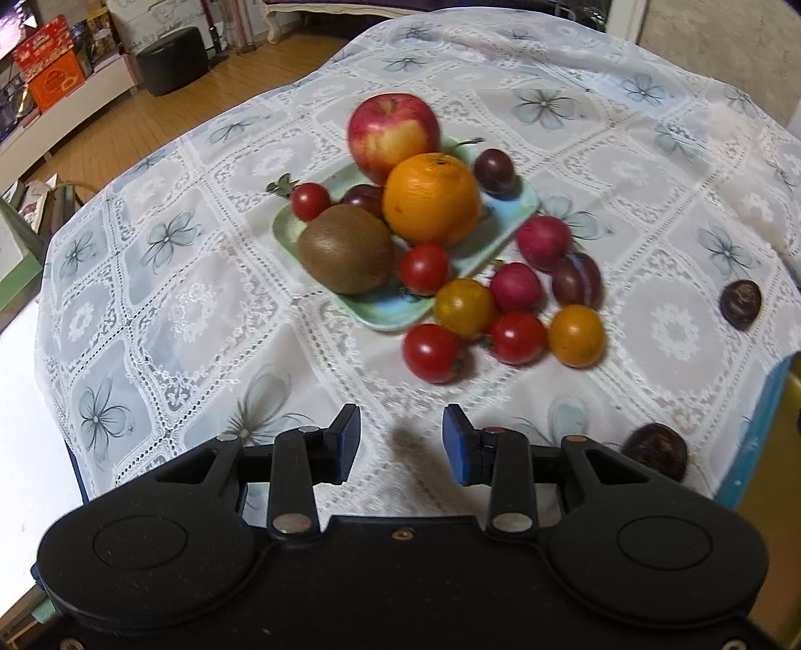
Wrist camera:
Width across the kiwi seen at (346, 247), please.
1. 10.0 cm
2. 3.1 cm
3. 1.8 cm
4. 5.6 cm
4. 5.6 cm

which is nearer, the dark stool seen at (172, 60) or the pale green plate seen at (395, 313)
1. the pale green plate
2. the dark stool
1. the pale green plate

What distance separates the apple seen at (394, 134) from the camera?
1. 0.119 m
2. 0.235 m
2. 0.235 m

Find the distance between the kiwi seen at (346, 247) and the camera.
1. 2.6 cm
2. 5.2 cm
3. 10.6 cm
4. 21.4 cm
4. 21.4 cm

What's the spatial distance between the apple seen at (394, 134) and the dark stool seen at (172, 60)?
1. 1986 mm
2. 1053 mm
1. 1986 mm

